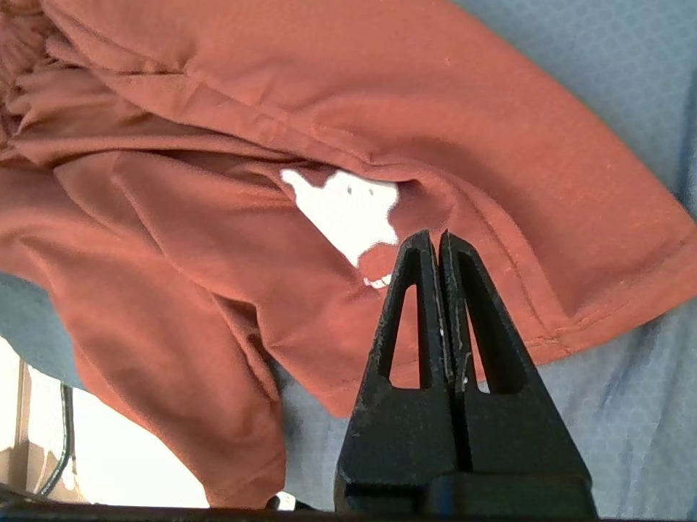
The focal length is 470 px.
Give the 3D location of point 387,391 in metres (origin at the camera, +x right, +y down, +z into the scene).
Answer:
(0.007, 0.023, 0.083)

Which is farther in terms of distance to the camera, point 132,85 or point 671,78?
point 132,85

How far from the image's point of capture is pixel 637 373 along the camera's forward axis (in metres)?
0.24

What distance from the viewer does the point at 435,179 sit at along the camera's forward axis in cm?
24.3

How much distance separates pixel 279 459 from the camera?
338 mm

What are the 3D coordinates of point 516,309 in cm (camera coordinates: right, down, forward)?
(8.8, 2.6, 24.0)

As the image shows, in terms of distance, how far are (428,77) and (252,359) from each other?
0.706 ft

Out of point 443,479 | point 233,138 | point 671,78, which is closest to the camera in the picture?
point 443,479

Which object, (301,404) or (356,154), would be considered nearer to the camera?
(356,154)

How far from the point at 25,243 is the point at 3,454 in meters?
1.46

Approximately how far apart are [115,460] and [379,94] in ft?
4.51

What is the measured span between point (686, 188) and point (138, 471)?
1377 millimetres

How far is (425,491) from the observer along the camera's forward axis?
0.224 feet

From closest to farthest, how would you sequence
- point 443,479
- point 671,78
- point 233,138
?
point 443,479
point 671,78
point 233,138

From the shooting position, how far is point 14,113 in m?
0.37

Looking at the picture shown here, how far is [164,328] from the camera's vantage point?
33.4 cm

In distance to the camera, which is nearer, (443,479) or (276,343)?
(443,479)

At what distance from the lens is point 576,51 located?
24.5 centimetres

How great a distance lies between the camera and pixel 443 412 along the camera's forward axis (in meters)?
0.08

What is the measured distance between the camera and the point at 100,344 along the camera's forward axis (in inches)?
13.39

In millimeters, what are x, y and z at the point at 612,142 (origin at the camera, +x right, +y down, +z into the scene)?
(135, -61, 228)

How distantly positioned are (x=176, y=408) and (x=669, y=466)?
30.7 centimetres
